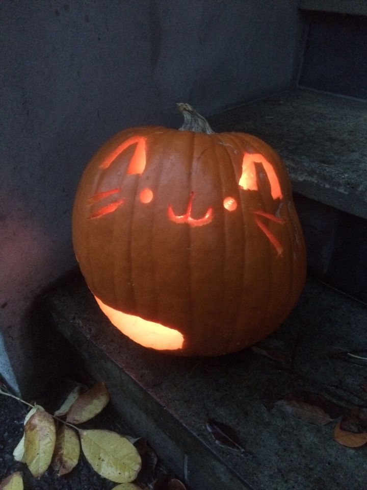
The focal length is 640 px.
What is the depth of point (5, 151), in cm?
79.6
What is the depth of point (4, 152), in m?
0.80
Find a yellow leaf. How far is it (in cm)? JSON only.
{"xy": [39, 442], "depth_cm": 88.7}
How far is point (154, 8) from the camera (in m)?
0.88
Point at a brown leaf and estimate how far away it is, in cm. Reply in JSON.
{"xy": [310, 408], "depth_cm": 75.1}
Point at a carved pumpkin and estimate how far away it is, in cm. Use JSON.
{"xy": [189, 237], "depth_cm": 71.1}
